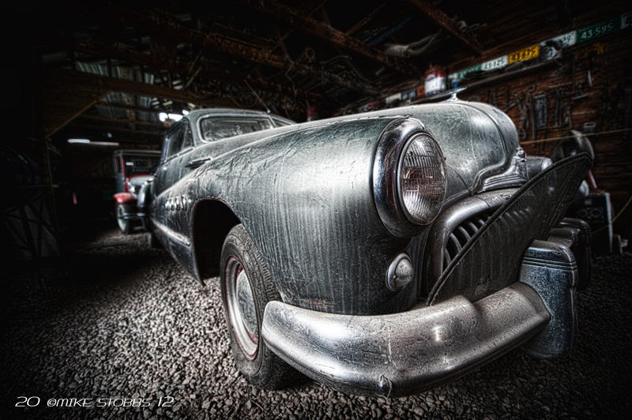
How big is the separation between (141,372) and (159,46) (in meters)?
5.13

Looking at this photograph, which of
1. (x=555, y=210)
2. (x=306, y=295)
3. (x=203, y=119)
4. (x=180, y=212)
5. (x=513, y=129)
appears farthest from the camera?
(x=203, y=119)

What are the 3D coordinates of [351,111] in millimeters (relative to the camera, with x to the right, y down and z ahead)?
(1058, -2961, 7711)

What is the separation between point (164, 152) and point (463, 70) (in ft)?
18.9

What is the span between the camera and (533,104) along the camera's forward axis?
14.1 ft

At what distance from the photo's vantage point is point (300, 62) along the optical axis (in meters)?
5.31

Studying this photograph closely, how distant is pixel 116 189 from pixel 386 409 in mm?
10671

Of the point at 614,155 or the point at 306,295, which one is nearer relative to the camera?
the point at 306,295

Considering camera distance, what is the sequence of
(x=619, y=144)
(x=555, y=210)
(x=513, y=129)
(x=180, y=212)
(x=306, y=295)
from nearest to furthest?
(x=306, y=295) < (x=555, y=210) < (x=513, y=129) < (x=180, y=212) < (x=619, y=144)

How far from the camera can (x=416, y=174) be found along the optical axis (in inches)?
29.9

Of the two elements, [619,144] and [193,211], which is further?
[619,144]

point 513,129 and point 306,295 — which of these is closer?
point 306,295

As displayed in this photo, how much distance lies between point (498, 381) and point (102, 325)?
2.55m

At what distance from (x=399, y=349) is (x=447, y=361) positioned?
0.14 meters

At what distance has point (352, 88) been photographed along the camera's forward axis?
6328 millimetres

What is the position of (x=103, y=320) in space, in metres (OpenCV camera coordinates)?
(-1.63, 0.85, 1.97)

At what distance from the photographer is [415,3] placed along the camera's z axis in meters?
3.59

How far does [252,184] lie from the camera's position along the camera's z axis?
994 millimetres

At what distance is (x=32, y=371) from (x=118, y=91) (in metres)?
5.08

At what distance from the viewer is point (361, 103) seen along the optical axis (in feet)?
24.3

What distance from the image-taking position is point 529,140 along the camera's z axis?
172 inches

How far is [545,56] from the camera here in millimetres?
4098

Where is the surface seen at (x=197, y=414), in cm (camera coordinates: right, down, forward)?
(-52, 90, 113)
